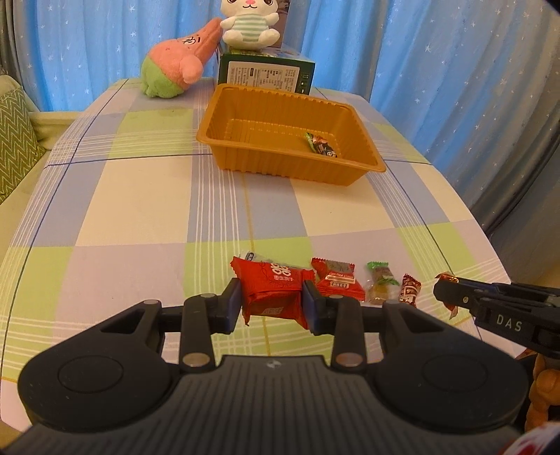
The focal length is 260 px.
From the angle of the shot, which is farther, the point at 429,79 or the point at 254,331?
the point at 429,79

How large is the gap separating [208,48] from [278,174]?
15.89 inches

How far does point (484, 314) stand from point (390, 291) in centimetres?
15.8

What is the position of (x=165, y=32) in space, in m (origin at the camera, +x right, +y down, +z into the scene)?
(-0.364, -0.638, 0.656)

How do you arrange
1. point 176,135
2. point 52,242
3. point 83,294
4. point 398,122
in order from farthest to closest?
point 398,122, point 176,135, point 52,242, point 83,294

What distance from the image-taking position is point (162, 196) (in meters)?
0.328

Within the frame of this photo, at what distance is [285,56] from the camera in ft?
1.578

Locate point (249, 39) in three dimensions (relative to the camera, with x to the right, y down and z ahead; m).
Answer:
(-0.050, -0.371, 0.439)

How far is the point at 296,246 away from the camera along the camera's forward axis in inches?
12.33

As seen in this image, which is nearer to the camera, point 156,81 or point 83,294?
point 83,294

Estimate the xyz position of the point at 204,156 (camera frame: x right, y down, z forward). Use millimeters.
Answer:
(-109, -102, 399)

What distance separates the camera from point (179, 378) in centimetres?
5.3

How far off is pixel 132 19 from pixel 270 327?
40.11 inches

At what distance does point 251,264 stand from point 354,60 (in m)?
0.857

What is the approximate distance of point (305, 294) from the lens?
0.126m

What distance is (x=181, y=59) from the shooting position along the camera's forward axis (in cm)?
47.0

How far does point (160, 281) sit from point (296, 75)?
1.580ft

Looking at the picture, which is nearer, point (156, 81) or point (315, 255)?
point (315, 255)

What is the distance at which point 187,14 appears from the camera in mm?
641

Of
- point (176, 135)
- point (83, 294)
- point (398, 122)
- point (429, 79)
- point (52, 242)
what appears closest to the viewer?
point (83, 294)

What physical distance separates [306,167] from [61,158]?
425 mm

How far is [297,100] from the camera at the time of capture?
46.5 cm

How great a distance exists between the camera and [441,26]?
55.8cm
